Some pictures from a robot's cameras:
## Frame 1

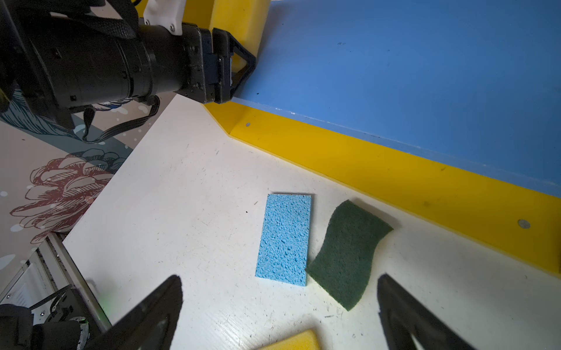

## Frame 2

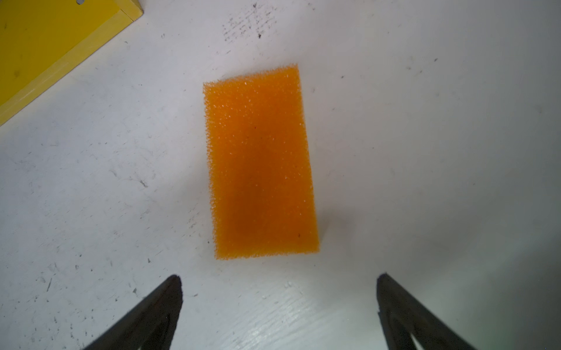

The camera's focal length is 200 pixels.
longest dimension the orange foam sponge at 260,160 4.4in
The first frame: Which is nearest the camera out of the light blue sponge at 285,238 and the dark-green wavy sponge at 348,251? The dark-green wavy sponge
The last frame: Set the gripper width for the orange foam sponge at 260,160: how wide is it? 2.7in
